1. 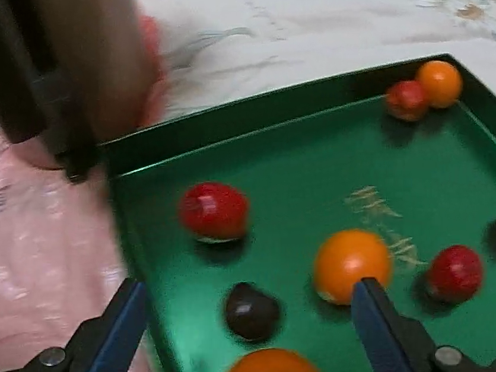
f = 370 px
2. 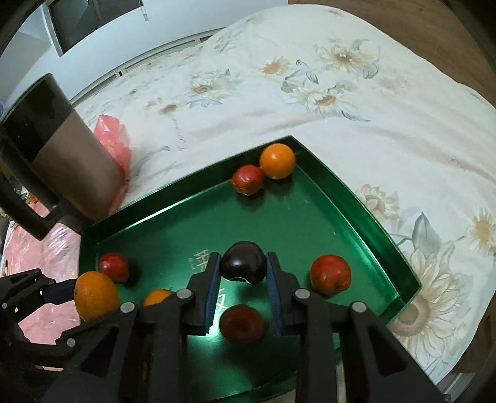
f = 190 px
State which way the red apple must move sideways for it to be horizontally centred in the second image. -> Right.
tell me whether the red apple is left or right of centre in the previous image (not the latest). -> Right.
